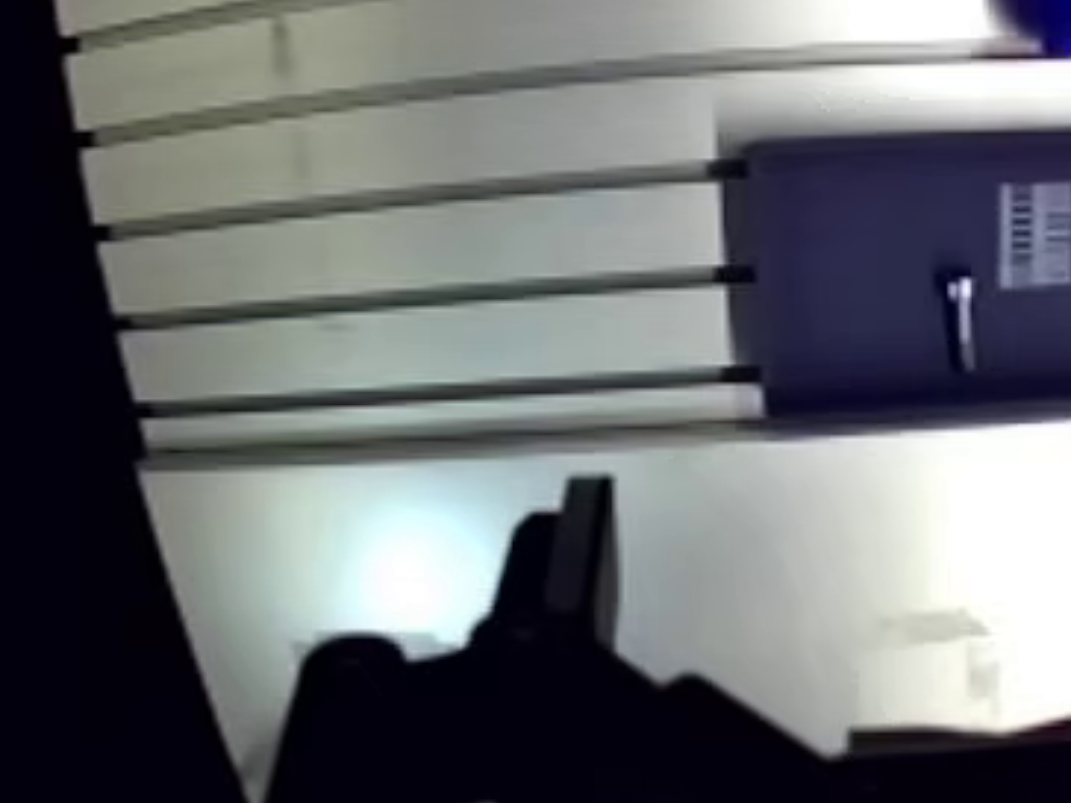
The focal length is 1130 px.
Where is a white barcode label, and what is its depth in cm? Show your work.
Pixel: (1034, 204)
Endpoints: (1037, 183), (1037, 286)
Size in the image = 286 - 183 = 103 px
True size ≈ 4.9 cm
Depth = focal length × true size / size in the image = 1130 × 4.9 / 103 = 53.8 cm
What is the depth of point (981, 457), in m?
0.548
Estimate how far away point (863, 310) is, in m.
0.528
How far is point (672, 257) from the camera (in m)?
0.527
